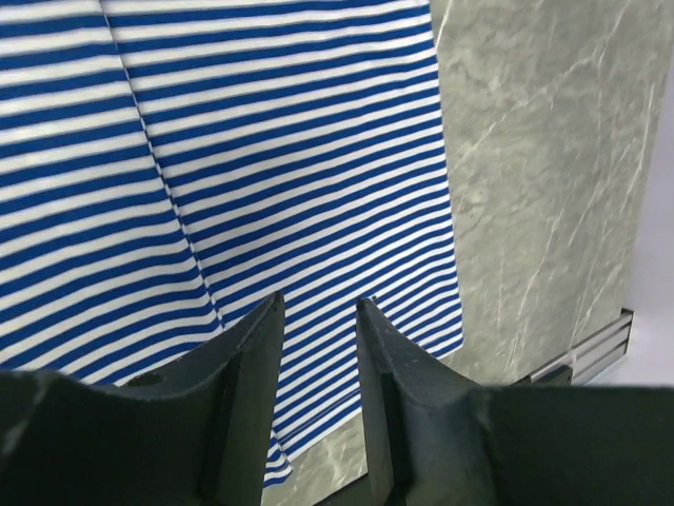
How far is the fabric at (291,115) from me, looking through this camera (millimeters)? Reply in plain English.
I'd estimate 218 mm.
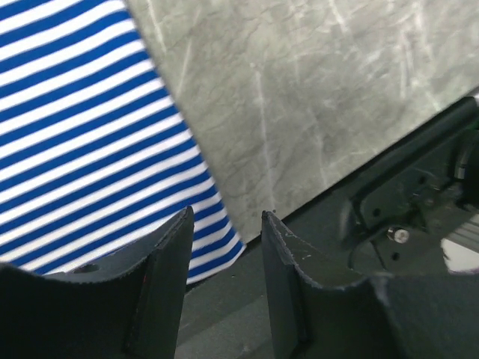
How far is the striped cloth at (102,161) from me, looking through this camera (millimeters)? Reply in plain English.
I'd estimate 154 mm.
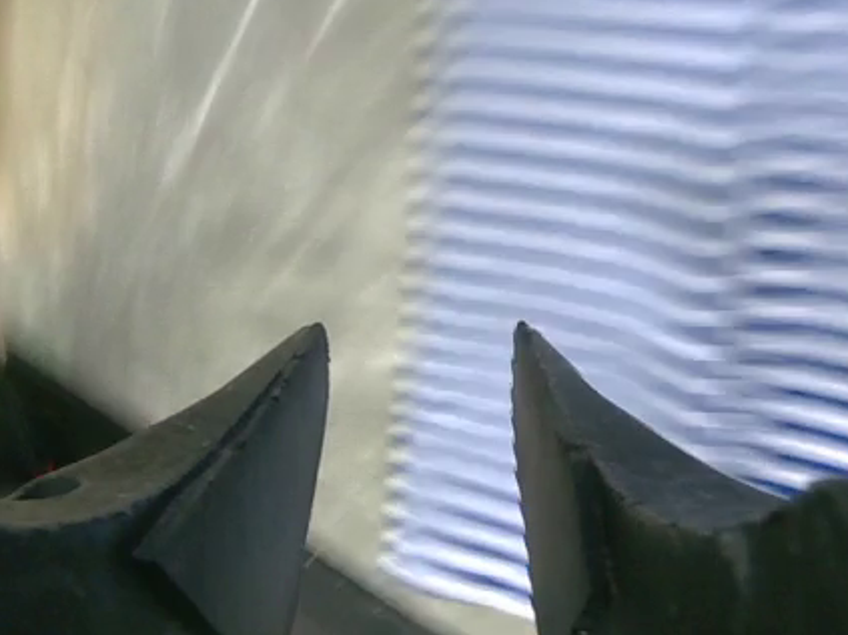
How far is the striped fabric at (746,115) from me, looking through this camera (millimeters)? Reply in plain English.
I'd estimate 200 mm.
